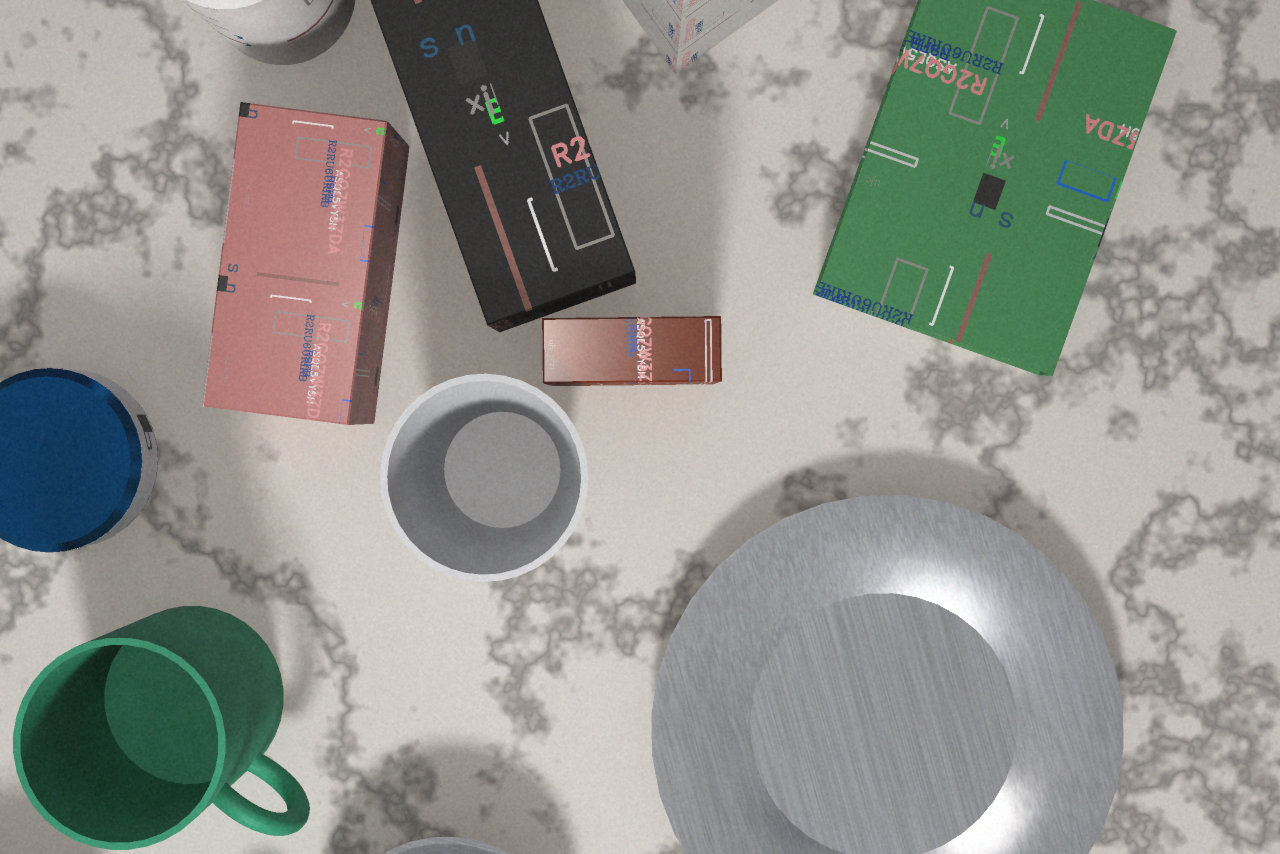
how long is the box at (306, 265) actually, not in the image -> 13.3 cm
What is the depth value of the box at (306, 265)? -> 74.4 cm
